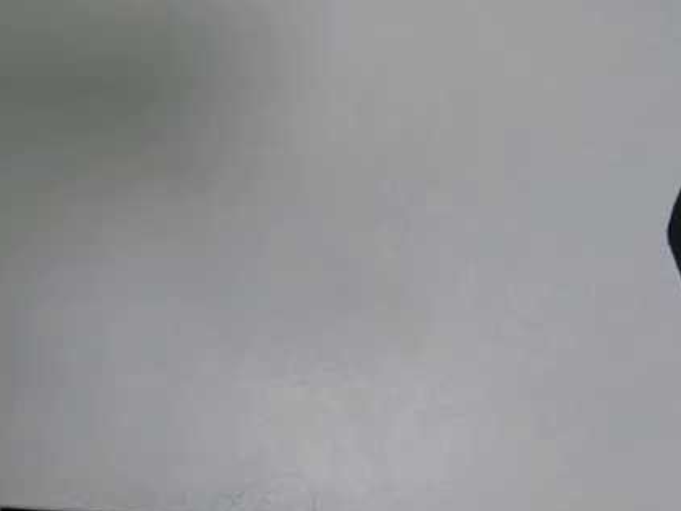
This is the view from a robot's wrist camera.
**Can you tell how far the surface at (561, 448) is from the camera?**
That's 30.3 cm.

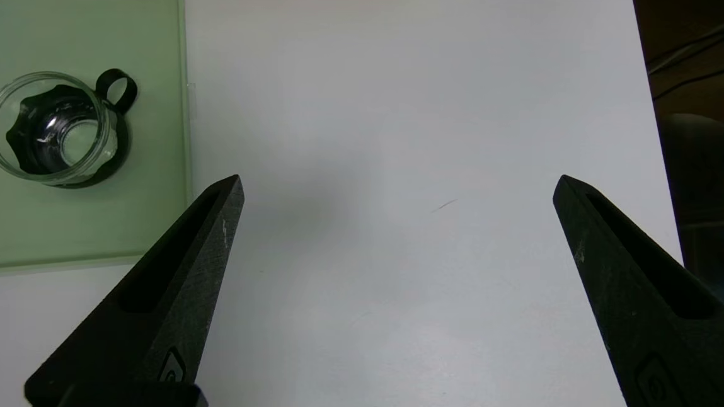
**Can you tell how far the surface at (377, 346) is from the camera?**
That's 31.5 cm.

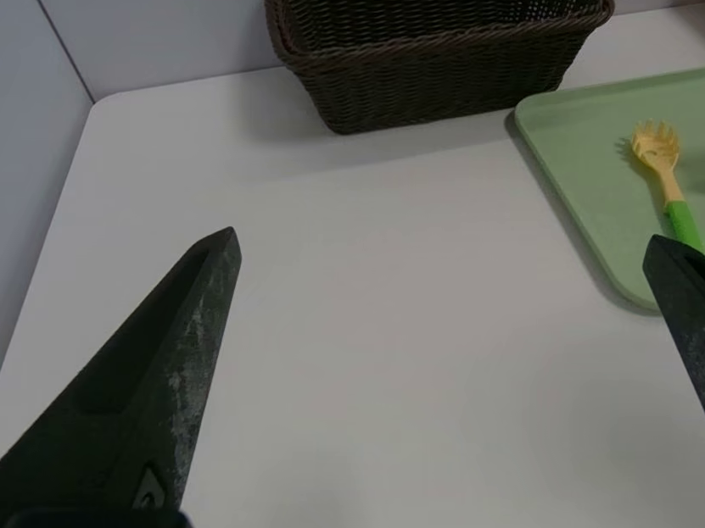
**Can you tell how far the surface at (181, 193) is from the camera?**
That's 50.5 cm.

